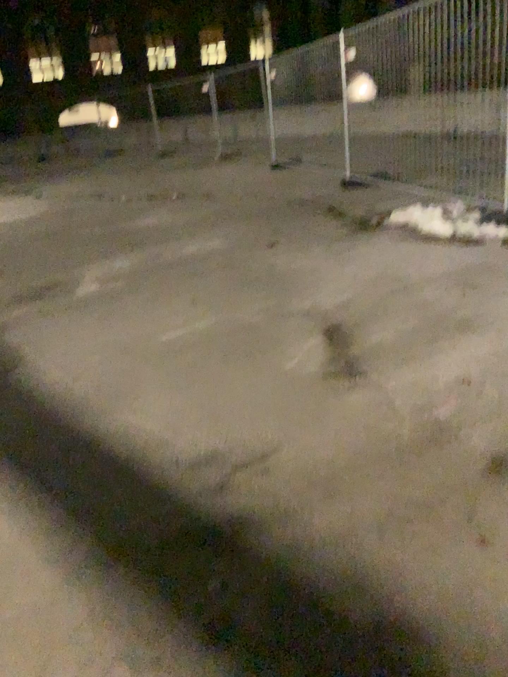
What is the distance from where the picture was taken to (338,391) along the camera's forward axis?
8.85ft

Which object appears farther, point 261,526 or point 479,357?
point 479,357

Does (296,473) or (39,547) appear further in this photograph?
(296,473)

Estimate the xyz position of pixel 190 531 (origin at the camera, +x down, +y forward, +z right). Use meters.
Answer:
(0.70, 1.97, -0.22)

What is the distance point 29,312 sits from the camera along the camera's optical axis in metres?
4.38

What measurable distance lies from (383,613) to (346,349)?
1.64m

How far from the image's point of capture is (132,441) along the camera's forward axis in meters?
2.48

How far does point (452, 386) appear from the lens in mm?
2627

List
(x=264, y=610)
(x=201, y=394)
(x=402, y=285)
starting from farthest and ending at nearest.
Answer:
1. (x=402, y=285)
2. (x=201, y=394)
3. (x=264, y=610)

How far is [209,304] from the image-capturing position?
13.1 ft

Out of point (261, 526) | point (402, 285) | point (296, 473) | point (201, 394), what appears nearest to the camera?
point (261, 526)

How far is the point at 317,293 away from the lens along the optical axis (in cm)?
392

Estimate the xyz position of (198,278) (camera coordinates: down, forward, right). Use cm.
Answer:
(-44, 464, -45)

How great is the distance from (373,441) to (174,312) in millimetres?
1997

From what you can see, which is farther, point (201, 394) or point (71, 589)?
point (201, 394)

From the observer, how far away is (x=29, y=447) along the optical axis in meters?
2.55

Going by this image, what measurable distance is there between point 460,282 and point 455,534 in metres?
2.32

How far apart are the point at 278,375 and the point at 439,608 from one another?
1.47 m

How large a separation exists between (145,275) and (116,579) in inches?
135

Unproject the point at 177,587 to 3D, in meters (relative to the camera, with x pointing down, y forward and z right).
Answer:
(0.80, 1.75, -0.24)

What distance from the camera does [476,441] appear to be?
2250mm

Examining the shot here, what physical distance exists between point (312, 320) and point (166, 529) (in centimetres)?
182

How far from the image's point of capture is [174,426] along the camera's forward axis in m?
2.56
